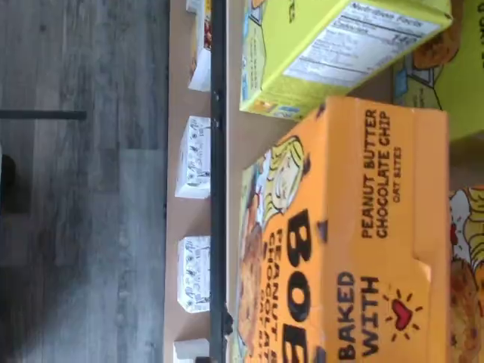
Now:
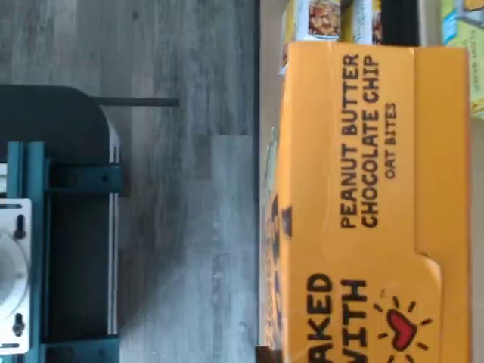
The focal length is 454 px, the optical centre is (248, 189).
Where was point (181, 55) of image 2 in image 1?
[89, 68]
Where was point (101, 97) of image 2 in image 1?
[3, 110]
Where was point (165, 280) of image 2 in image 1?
[65, 299]
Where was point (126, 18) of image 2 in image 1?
[32, 30]
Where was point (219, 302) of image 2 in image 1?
[125, 321]
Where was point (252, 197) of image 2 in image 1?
[162, 211]
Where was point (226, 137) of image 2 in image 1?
[136, 151]
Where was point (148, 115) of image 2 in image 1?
[52, 127]
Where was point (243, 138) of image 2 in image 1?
[153, 152]
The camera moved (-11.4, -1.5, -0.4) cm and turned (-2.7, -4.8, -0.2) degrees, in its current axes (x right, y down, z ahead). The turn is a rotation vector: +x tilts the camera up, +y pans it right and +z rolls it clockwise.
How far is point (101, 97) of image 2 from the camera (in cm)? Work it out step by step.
Match in image 1: (3, 110)
Lens distortion: small
With the camera's turn undone = (3, 110) rotated by (2.7, 4.8, 0.2) degrees = (48, 91)
Disparity in x = 48 - 101 = -53 px
Pixels from centre = 48 - 248 = -200 px
Depth = (focal length * move right - pixels from centre * move ahead) / disparity = (454 * (-11.4) - (-200) * (-0.4)) / (-53) = (-5175.6 - 80) / (-53) = -5255.6 / (-53) = 99.2 cm
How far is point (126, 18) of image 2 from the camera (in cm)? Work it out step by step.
Match in image 1: (32, 30)
Lens distortion: small
With the camera's turn undone = (32, 30) rotated by (2.7, 4.8, 0.2) degrees = (74, 11)
Disparity in x = 74 - 126 = -52 px
Pixels from centre = 74 - 248 = -174 px
Depth = (focal length * move right - pixels from centre * move ahead) / disparity = (454 * (-11.4) - (-174) * (-0.4)) / (-52) = (-5175.6 - 69.6) / (-52) = -5245.2 / (-52) = 100.9 cm
